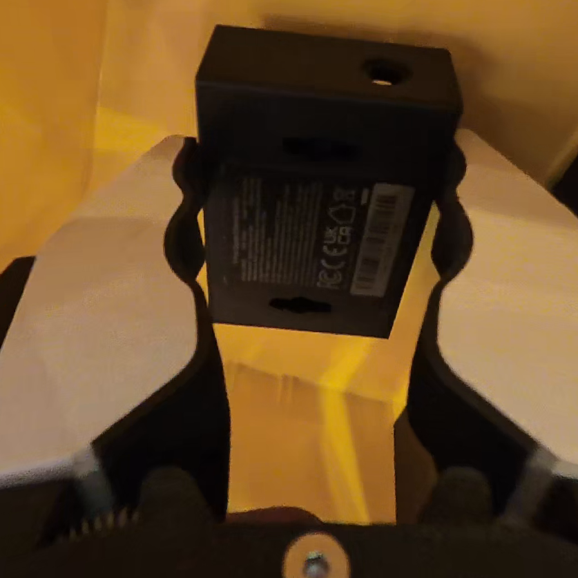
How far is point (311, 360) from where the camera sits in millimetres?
226

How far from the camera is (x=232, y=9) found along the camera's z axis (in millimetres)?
129

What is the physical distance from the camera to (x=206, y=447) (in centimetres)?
8.4

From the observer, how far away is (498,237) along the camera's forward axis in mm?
91
